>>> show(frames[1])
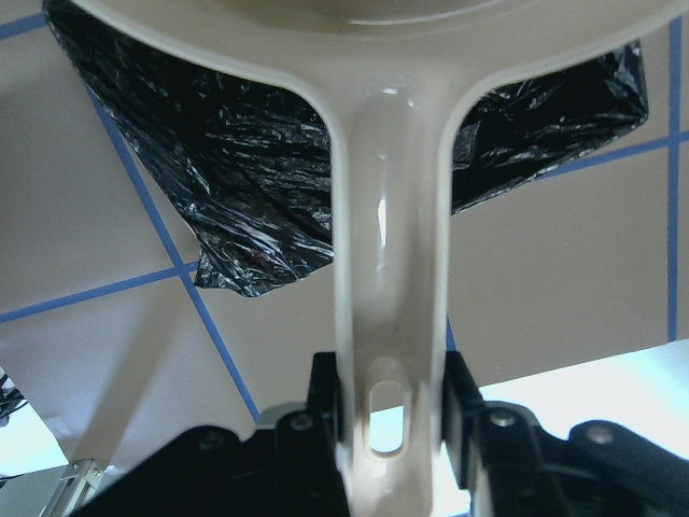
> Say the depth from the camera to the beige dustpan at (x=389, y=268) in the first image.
about 14.0 cm
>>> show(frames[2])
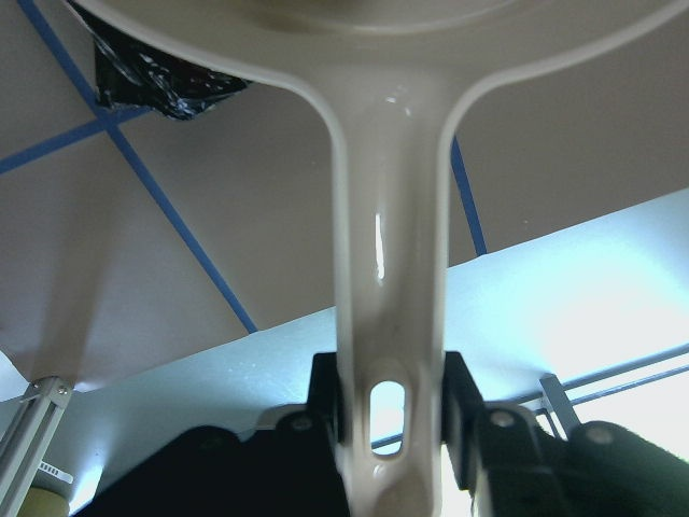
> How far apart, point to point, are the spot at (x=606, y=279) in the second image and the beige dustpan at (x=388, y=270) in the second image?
about 157.5 cm
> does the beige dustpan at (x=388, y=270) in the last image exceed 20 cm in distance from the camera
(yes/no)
no
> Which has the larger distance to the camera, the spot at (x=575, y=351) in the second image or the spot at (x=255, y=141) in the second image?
the spot at (x=575, y=351) in the second image
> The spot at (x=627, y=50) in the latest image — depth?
about 37.0 cm
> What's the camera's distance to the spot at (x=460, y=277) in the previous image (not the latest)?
about 50.8 cm
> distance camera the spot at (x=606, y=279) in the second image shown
about 152.1 cm
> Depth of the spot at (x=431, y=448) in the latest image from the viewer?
about 14.8 cm
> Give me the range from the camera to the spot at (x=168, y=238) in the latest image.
about 42.9 cm
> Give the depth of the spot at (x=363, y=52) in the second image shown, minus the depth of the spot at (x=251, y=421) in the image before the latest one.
-43.0 cm
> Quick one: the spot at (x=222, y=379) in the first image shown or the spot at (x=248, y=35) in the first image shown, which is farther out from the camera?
the spot at (x=222, y=379) in the first image shown
